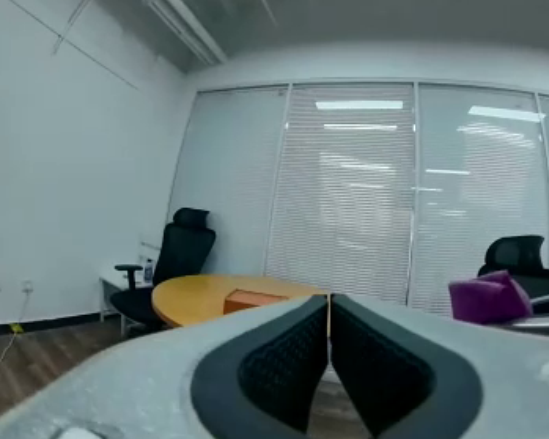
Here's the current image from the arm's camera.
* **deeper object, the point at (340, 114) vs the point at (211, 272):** point at (211, 272)
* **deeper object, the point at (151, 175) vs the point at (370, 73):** point at (151, 175)
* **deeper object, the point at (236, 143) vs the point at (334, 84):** point at (236, 143)
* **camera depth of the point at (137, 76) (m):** 2.02
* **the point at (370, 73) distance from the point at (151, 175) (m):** 2.36
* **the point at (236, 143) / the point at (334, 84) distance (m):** 1.05
